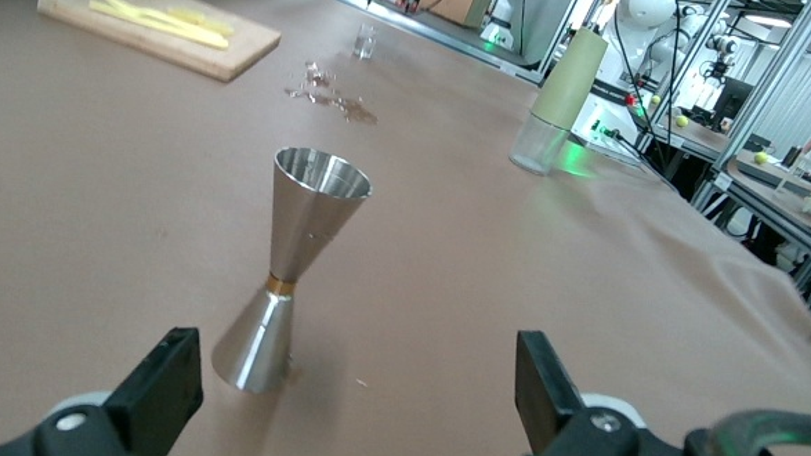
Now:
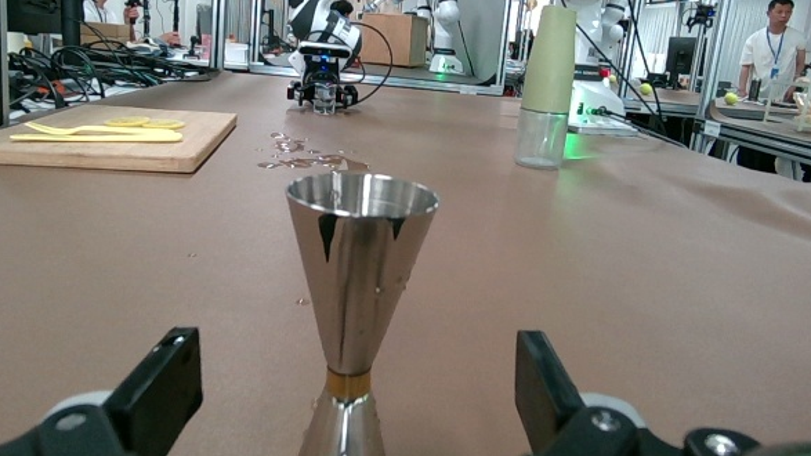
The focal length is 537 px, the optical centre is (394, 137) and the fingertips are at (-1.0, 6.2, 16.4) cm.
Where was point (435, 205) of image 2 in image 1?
[369, 193]
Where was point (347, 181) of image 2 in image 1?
[318, 158]
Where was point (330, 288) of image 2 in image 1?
[286, 221]
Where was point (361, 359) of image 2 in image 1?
[292, 273]
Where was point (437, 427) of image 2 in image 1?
[337, 337]
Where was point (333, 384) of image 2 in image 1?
[270, 282]
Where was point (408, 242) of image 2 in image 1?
[339, 213]
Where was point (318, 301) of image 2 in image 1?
[274, 228]
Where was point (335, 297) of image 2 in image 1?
[286, 228]
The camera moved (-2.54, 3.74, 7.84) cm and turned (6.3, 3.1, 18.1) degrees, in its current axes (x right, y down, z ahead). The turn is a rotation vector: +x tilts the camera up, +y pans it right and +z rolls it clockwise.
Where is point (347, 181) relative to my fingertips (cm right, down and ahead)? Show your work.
Same point in image 1: (318, 158)
Lens distortion: small
Corrected for the turn = (318, 158) rotated by (-6.3, -3.1, -18.1) degrees = (307, 245)
Disparity in y = 245 - 181 = 64 px
Pixels from centre = 245 - 137 = 108 px
Depth = (focal length * move down - pixels from centre * move ahead) / disparity = (537 * 3.74 - 108 * 7.84) / 64 = (2008.38 - 846.72) / 64 = 1161.66 / 64 = 18.2 cm
Right of the camera = (x - centre x) * depth / focal length = (347 - 394) * 18.2 / 537 = -1.6 cm
Down from the camera = (y - centre y) * depth / focal length = (181 - 137) * 18.2 / 537 = 1.5 cm
Offset = (right, down, depth) - fingertips = (-1.6, 1.5, 18.2) - (-1.0, 6.2, 16.4) = (-0.6, -4.7, 1.8) cm
If I closed now, would that point be between the fingertips? no
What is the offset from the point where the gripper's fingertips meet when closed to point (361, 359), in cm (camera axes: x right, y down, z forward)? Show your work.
Same point in image 1: (292, 273)
Lens distortion: small
Corrected for the turn = (292, 273) rotated by (-6.3, -3.1, -18.1) degrees = (317, 370)
Disparity in x = 317 - 361 = -44 px
Pixels from centre = 317 - 394 = -77 px
Depth = (focal length * move right - pixels from centre * move ahead) / disparity = (537 * (-2.54) - (-77) * 7.84) / (-44) = (-1363.98 - (-603.68)) / (-44) = -760.3 / (-44) = 17.3 cm
Right of the camera = (x - centre x) * depth / focal length = (361 - 394) * 17.3 / 537 = -1.1 cm
Down from the camera = (y - centre y) * depth / focal length = (359 - 137) * 17.3 / 537 = 7.2 cm
Offset = (right, down, depth) - fingertips = (-1.1, 7.2, 17.3) - (-1.0, 6.2, 16.4) = (-0.1, 1.0, 0.9) cm
If I closed now, would that point be between the fingertips? maybe
